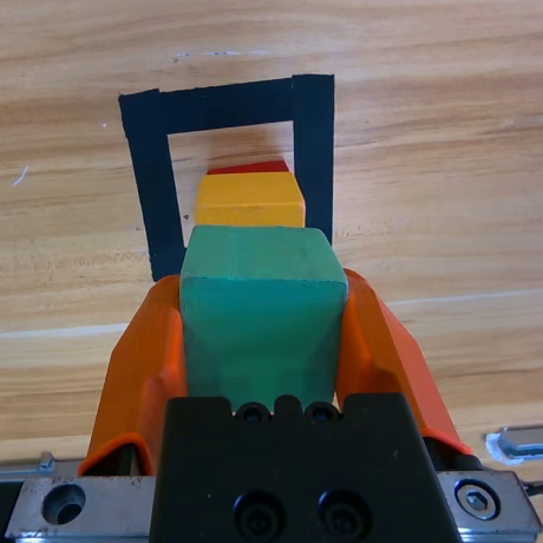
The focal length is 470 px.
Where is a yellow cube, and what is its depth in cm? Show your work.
Pixel: (231, 200)
Opposite edges: (197, 199), (302, 199)
Apparent size = 302 - 197 = 105 px
Actual size ≈ 3.8 cm
Distance = focal length · actual size / apparent size = 470 · 3.8 / 105 = 17.0 cm
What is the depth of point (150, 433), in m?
0.088
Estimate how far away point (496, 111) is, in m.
0.224
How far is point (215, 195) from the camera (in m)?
0.174
